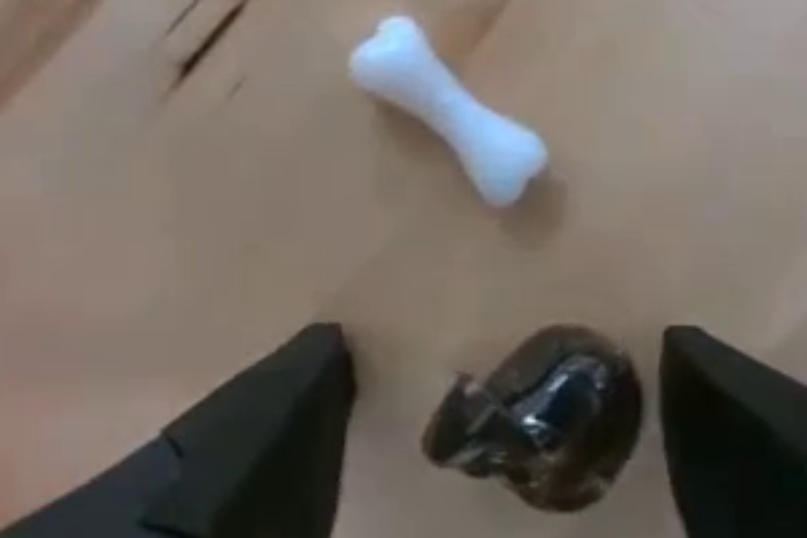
Is the small dark brown trinket down or up from the white bone, going by the image?
Down

Does the small dark brown trinket measure under 1 cm across? Yes or no?
No

